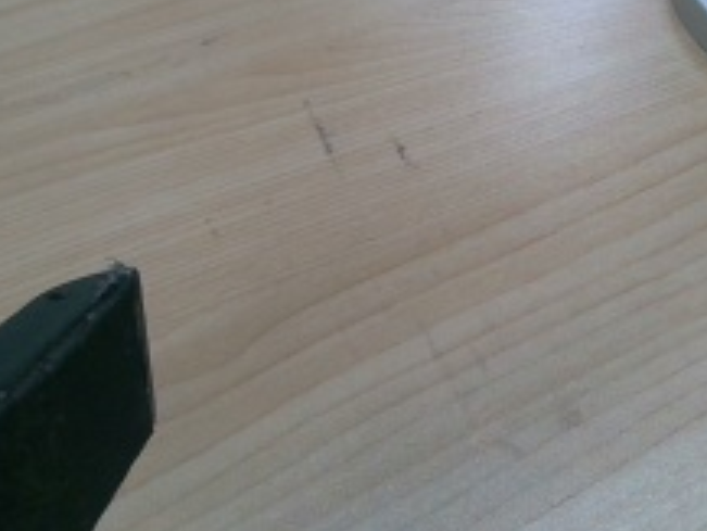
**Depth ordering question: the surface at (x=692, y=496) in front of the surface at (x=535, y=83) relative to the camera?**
Yes.

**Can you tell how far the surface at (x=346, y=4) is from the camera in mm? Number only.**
280

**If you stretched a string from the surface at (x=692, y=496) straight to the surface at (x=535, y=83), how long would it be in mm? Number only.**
144

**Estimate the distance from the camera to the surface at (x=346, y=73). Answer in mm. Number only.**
255

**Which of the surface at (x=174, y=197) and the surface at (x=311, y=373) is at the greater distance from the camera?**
surface at (x=174, y=197)

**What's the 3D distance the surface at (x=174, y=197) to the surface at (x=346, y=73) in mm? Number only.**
77

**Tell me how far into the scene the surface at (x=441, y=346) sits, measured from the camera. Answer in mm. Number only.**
181

